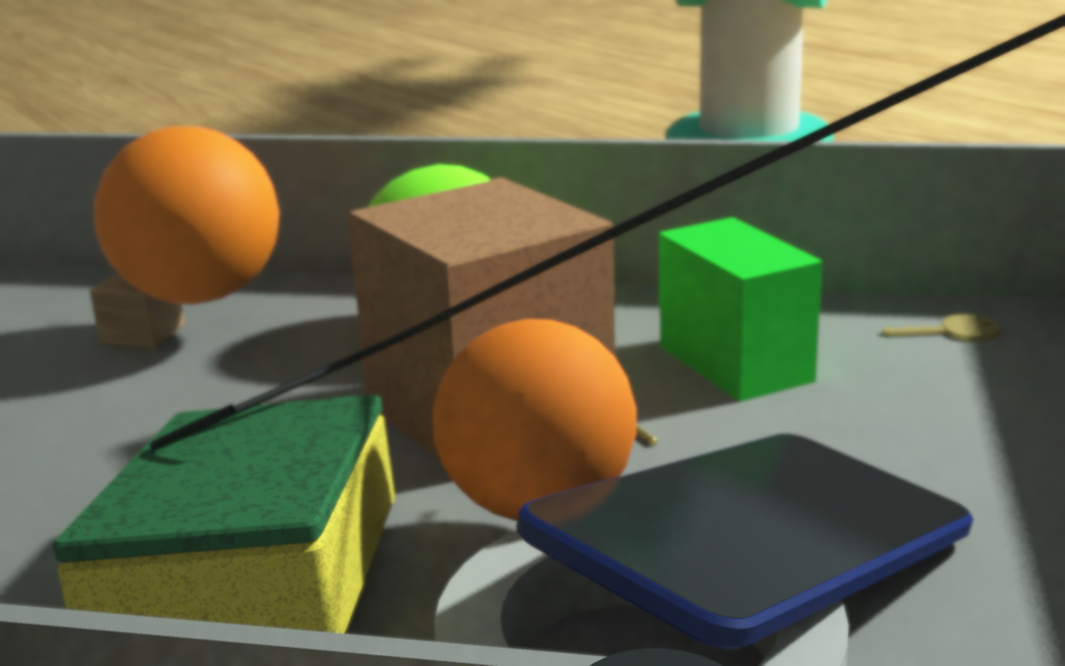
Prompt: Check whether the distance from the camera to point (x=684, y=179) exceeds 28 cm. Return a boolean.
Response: True

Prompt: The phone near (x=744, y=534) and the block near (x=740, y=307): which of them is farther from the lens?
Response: block

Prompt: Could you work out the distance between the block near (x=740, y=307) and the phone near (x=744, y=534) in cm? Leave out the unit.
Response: 16.2

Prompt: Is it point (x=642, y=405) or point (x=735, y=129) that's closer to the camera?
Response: point (x=642, y=405)

